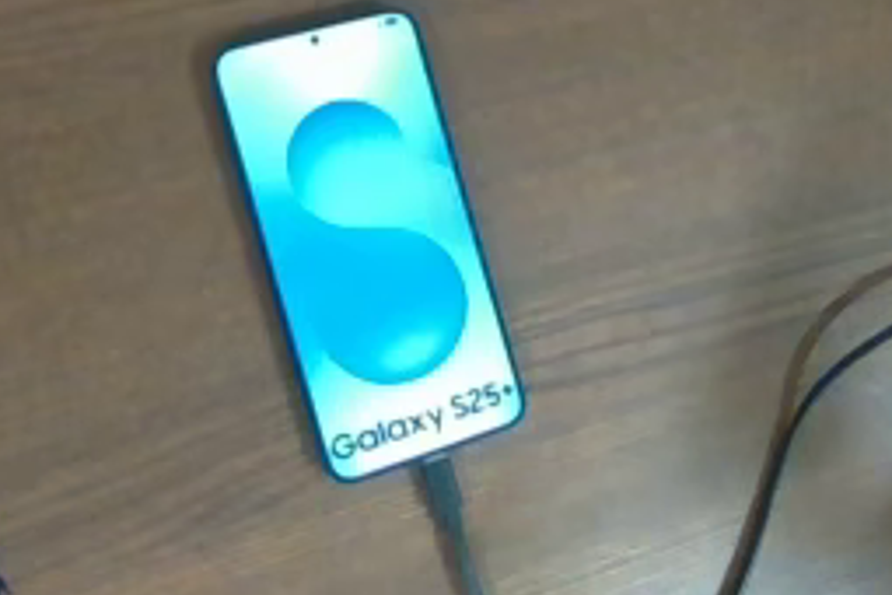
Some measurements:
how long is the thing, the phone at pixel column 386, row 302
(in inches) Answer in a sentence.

The maximum extent of the phone at pixel column 386, row 302 is roughly 6.2in.

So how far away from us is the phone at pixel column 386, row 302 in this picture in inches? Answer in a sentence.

The camera's distance to the phone at pixel column 386, row 302 comes out to 15.9in.

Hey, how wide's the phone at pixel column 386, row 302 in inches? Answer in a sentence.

In reality, the phone at pixel column 386, row 302 is 2.8in wide.

